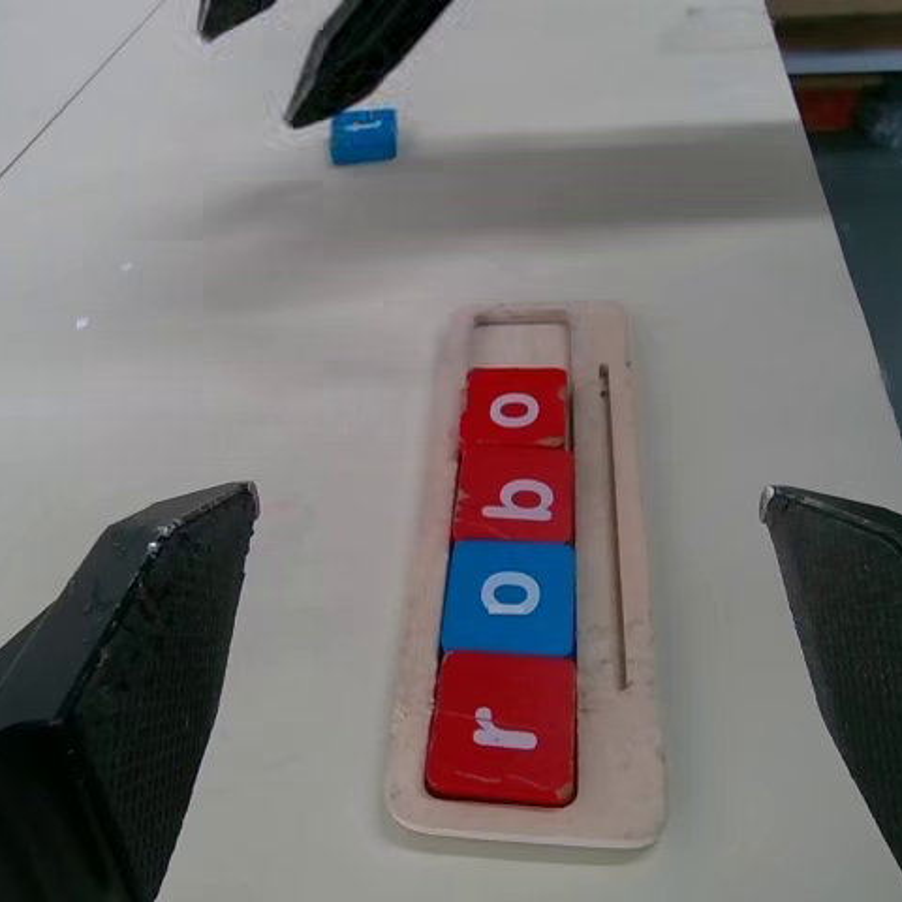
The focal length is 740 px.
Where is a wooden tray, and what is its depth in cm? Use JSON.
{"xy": [617, 812], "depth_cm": 14.6}
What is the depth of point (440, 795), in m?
0.15
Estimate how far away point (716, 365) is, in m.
0.23
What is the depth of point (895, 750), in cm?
7.4
